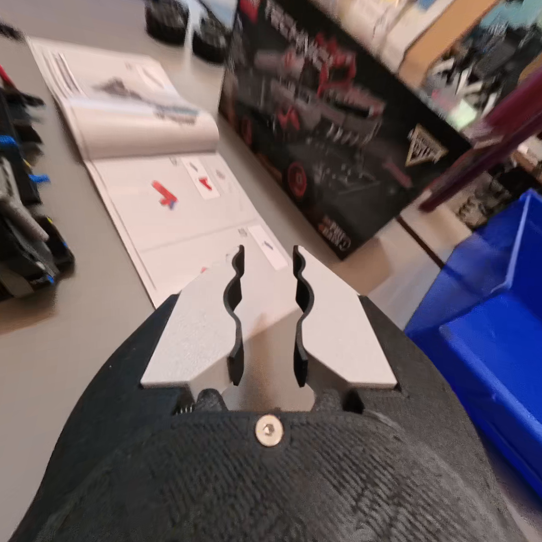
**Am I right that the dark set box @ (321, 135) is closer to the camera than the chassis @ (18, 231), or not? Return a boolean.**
False

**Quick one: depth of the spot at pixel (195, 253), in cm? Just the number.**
19.4

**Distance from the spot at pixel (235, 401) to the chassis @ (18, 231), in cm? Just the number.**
15.1

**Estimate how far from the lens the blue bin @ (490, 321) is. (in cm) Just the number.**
30.6

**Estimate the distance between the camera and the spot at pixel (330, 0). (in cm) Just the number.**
21.5

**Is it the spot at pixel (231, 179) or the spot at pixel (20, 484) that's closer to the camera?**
spot at pixel (20, 484)

